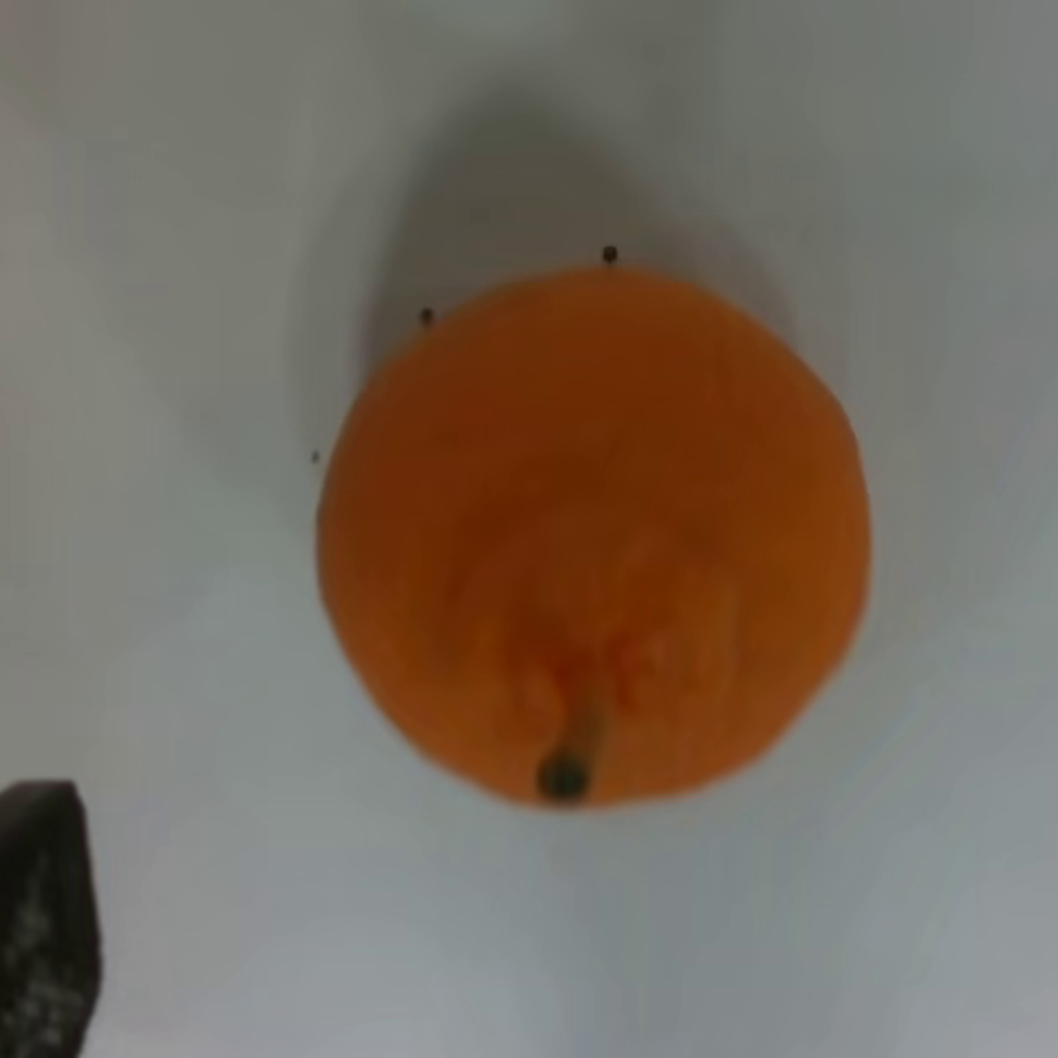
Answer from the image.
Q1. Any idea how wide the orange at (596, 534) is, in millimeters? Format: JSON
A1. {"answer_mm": 78}

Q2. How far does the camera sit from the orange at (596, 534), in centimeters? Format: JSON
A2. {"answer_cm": 16.5}

